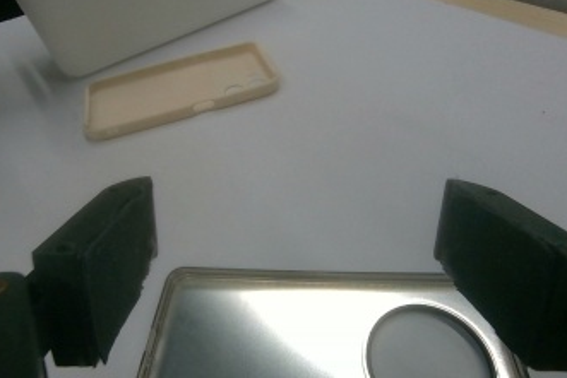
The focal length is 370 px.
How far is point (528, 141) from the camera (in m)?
0.25
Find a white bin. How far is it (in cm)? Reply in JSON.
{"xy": [103, 12], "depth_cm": 33.9}
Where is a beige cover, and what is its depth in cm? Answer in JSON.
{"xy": [137, 100], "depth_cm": 33.1}
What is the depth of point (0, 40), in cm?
44.8
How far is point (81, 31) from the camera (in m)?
0.34
